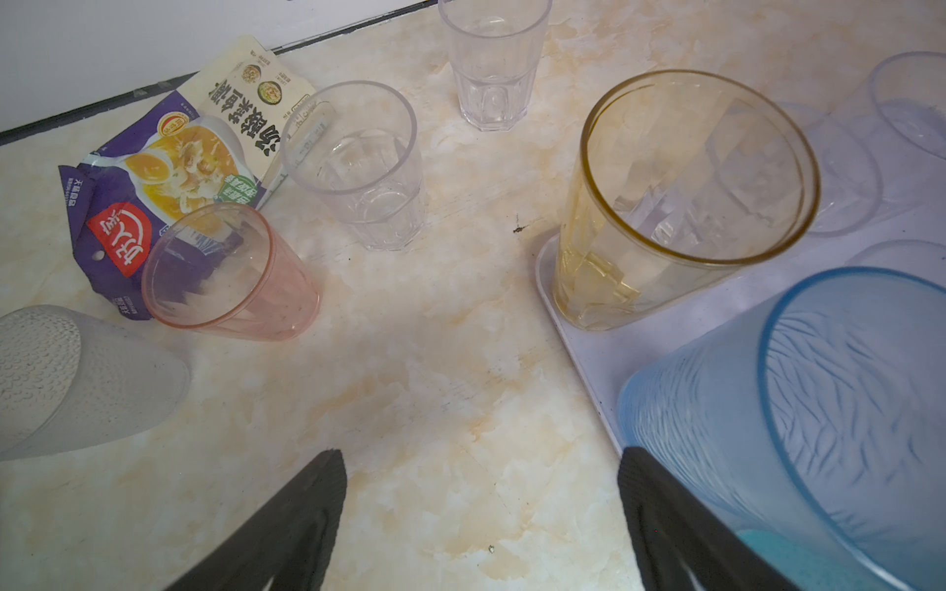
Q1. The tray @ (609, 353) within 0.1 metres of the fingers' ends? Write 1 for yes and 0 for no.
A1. 0

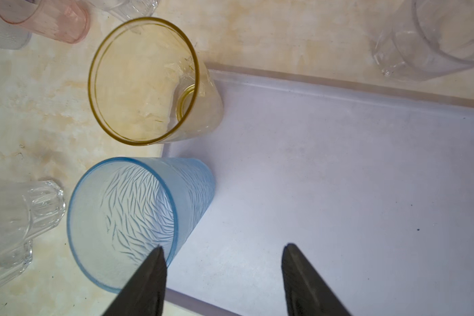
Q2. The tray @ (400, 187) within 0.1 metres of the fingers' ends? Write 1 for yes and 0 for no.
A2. 0

